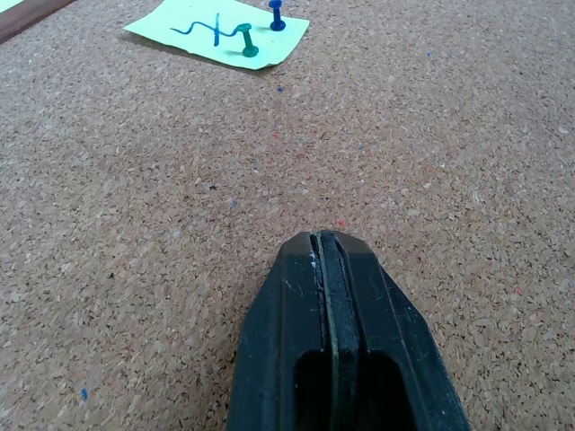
which farther the point at (x=333, y=14) vs the point at (x=289, y=215): point at (x=333, y=14)
lens-to-point at (x=320, y=274) distance (cm): 7.4
dist the point at (x=403, y=150) to the point at (x=223, y=131) (cm): 6.8
distance from the point at (x=59, y=250) to the point at (x=320, y=274) (cm): 8.0
the point at (x=403, y=150) depth estimate (cm): 13.1
the point at (x=223, y=131) compared to the point at (x=59, y=250), nearer: point at (x=59, y=250)
camera range to the point at (x=35, y=69) (cm): 15.1
